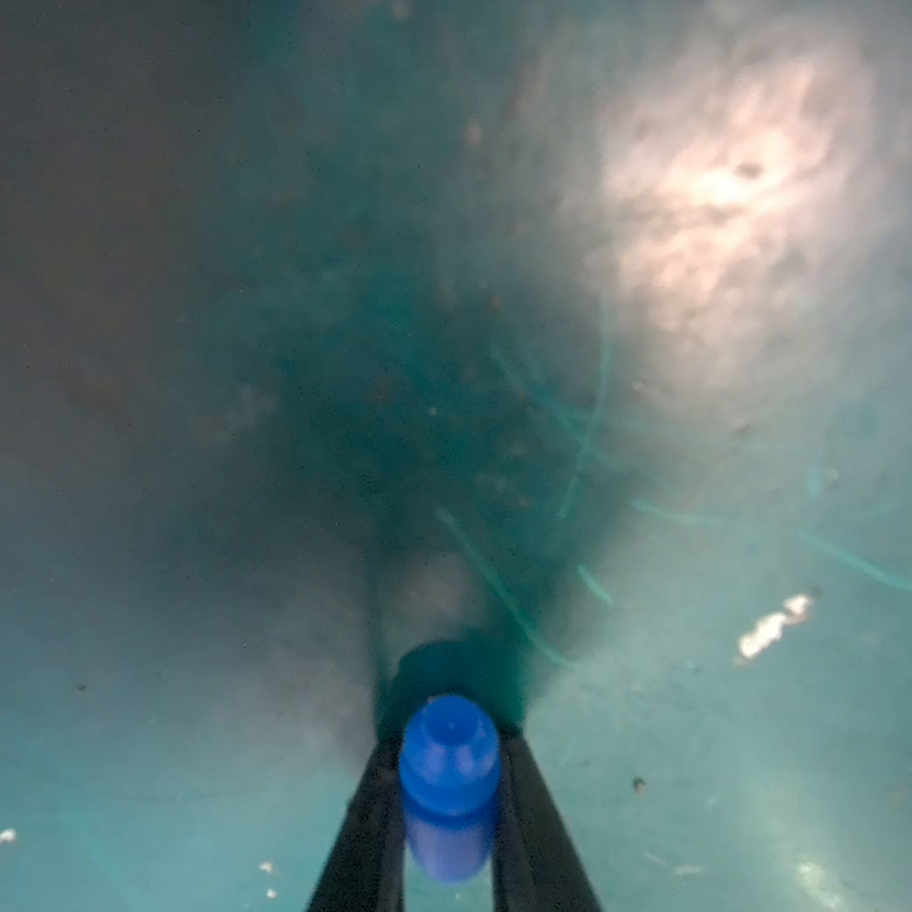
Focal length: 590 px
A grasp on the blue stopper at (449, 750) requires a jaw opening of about 1.3 centimeters.
